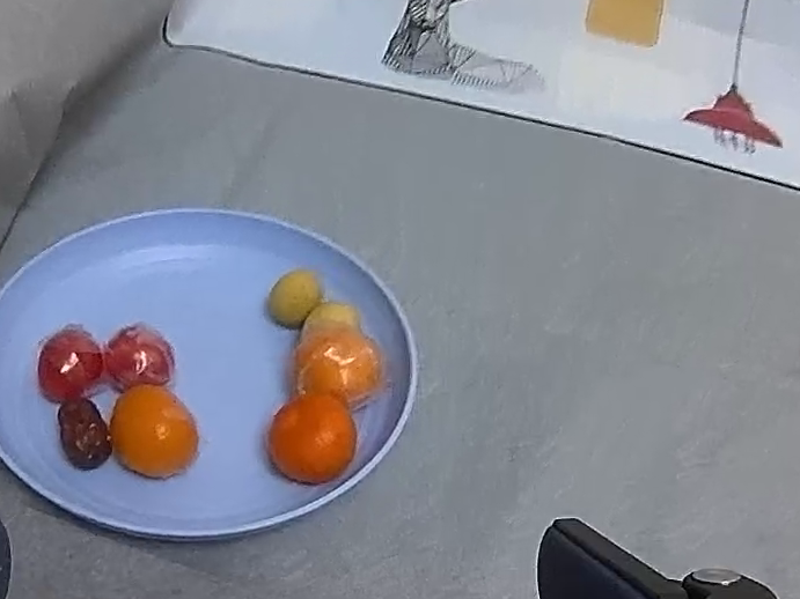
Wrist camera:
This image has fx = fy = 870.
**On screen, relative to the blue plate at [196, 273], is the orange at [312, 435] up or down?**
down

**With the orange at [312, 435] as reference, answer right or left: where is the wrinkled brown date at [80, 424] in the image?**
left

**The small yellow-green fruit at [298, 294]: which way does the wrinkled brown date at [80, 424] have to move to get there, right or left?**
right

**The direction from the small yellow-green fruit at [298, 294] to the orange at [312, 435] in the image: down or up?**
down

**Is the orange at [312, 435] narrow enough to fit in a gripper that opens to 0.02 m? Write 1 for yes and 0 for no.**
0

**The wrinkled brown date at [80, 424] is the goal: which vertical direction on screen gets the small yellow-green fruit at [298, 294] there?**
down

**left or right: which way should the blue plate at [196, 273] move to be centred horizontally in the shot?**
right

